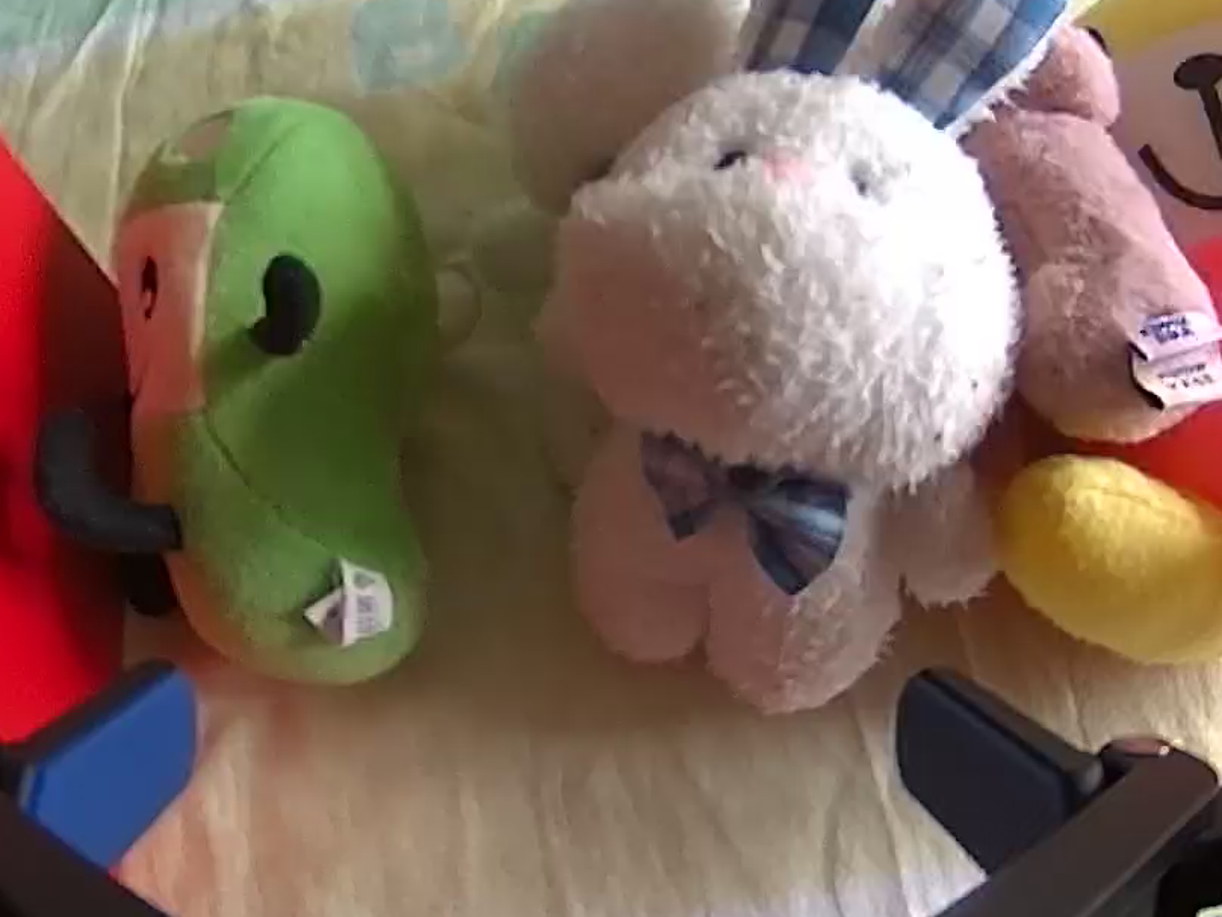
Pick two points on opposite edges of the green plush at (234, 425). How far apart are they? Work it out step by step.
Actual size ≈ 11.3 cm
Edge pixels: (224, 654), (250, 100)
Apparent size = √((250 − 224)² + (654 − 100)²) = 555 px
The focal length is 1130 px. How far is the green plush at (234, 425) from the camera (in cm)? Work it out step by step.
Depth = focal length × actual size / apparent size = 1130 × 11.3 / 555 = 23.0 cm
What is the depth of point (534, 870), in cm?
22.9
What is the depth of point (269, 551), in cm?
20.7
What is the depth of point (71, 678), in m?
0.219
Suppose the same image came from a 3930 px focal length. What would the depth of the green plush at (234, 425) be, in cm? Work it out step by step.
Depth = focal length × actual size / apparent size = 3930 × 11.3 / 555 = 80.0 cm
